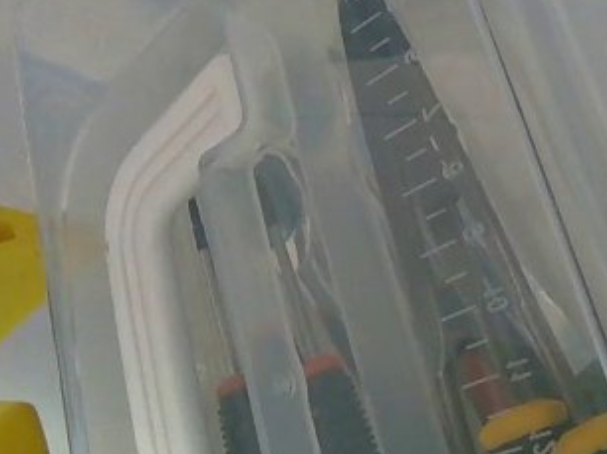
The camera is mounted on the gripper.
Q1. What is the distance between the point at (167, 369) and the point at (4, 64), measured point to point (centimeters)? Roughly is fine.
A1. 38 cm

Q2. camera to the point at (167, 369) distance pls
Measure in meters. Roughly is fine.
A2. 0.17 m

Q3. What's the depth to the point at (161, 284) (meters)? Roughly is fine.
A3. 0.17 m

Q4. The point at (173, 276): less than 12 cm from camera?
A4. no

